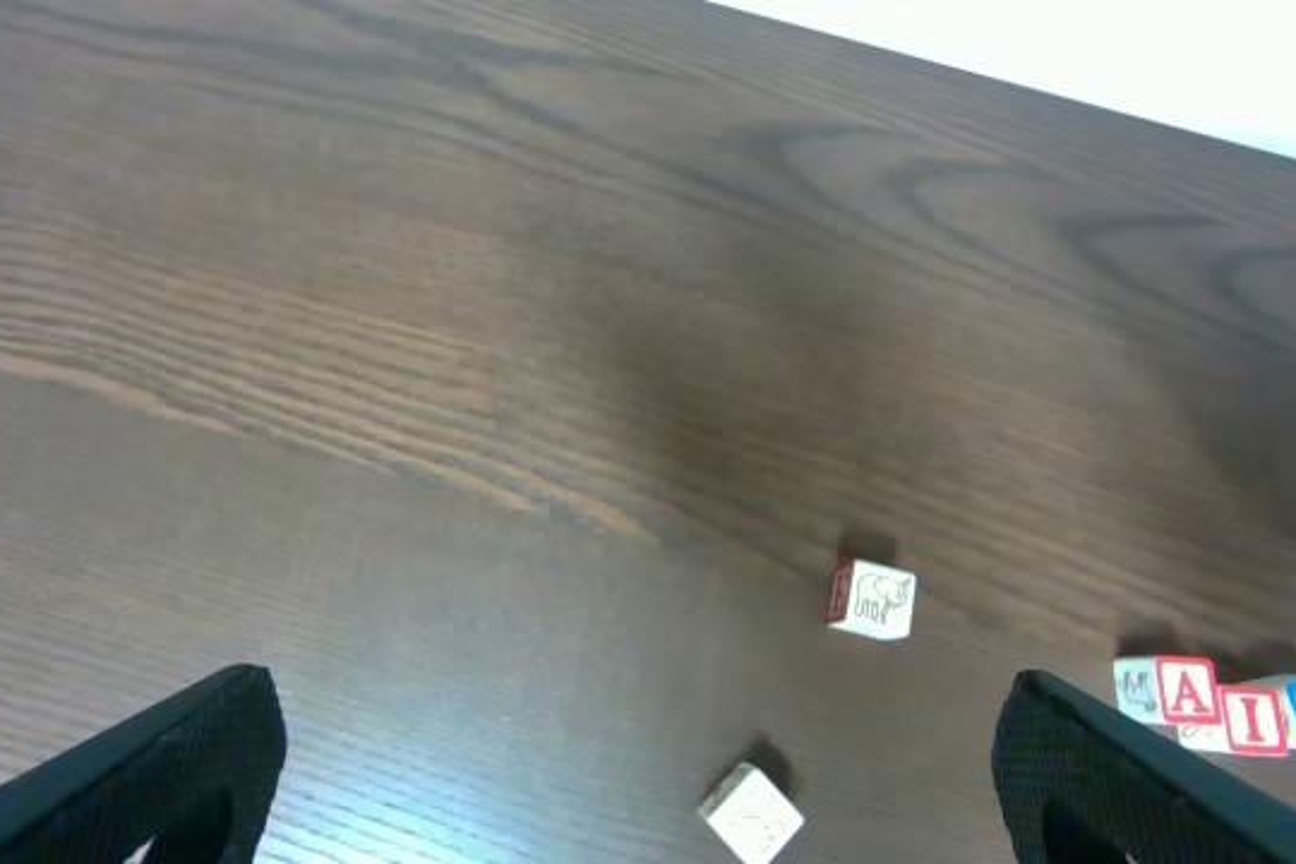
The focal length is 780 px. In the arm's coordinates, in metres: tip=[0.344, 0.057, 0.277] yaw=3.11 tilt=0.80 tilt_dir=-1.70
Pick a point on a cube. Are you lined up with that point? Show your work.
Cube: pixel (1167, 685)
Going straight down, the gripper lands at: (564, 704)
Gap right in the picture ~ 0.280 m
Gap up in the picture ~ 0.010 m
Picture right, in the arm's axes = (cos(yaw), sin(yaw)) = (cos(3.11), sin(3.11)) = (-1.000, 0.032)
Picture up, in the arm's axes = (-sin(yaw), cos(yaw)) = (-0.032, -1.000)
Move = gap right * picture right + gap up * picture up = 0.280 * (-1.000, 0.032) + 0.010 * (-0.032, -1.000) = (-0.280, -0.001) m
New position = tip + move = (0.344, 0.057) + (-0.280, -0.001) = (0.064, 0.056) m
Length of the move = sqrt((-0.280)**2 + (-0.001)**2) = 0.280 m
Lined up (within 0.02 m)? 0.280 >= 0.02, so no
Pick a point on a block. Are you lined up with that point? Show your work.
Block: pixel (874, 589)
Going straight down, the gripper lands at: (564, 704)
Gap right in the picture ~ 0.141 m
Gap up in the picture ~ 0.052 m
Picture right, in the arm's axes = (cos(yaw), sin(yaw)) = (cos(3.11), sin(3.11)) = (-1.000, 0.032)
Picture up, in the arm's axes = (-sin(yaw), cos(yaw)) = (-0.032, -1.000)
Move = gap right * picture right + gap up * picture up = 0.141 * (-1.000, 0.032) + 0.052 * (-0.032, -1.000) = (-0.143, -0.047) m
New position = tip + move = (0.344, 0.057) + (-0.143, -0.047) = (0.201, 0.010) m
Length of the move = sqrt((-0.143)**2 + (-0.047)**2) = 0.151 m
Lined up (within 0.02 m)? 0.151 >= 0.02, so no
